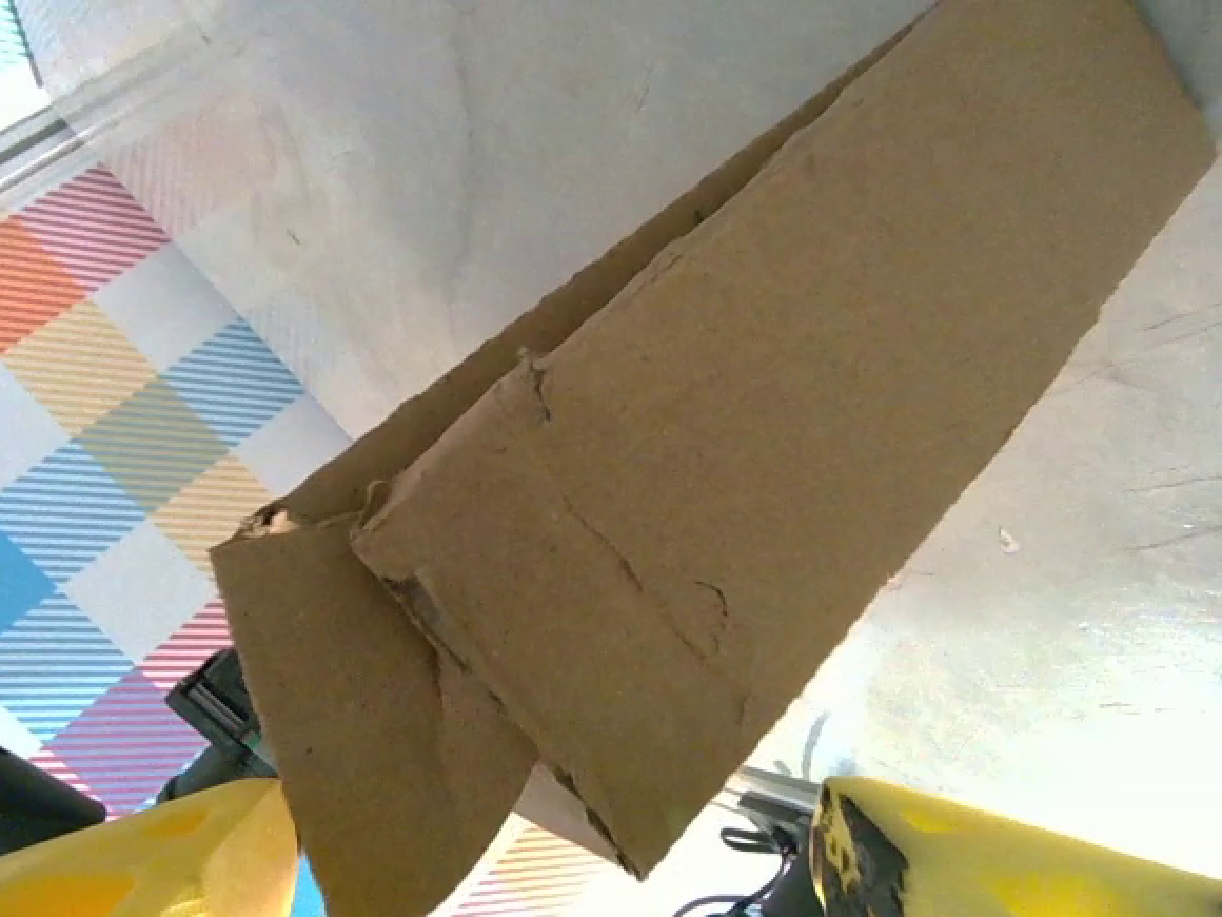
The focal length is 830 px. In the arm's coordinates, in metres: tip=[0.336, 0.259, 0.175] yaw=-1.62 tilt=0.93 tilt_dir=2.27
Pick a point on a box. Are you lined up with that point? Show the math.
Box: pixel (801, 382)
Spot straight below the gripper: (551, 821)
Offset right in the image ≈ -0.012 m (measured parallel to the ground, though from here the point appears right of the landing spot)
Offset up in the image ≈ 0.014 m
Image right, in the arm's axes = (cos(yaw), sin(yaw)) = (cos(-1.62), sin(-1.62)) = (-0.049, -0.999)
Image up, in the arm's axes = (-sin(yaw), cos(yaw)) = (0.999, -0.049)
Move = offset right × image right + offset up × image up = -0.012 × (-0.049, -0.999) + 0.014 × (0.999, -0.049) = (0.015, 0.011) m
Goal = tip + move = (0.336, 0.259) + (0.015, 0.011) = (0.351, 0.270) m
Distance to move = √(0.015² + 0.011²) = 0.019 m
Lined up (within 0.02 m)? 0.019 < 0.02, so yes
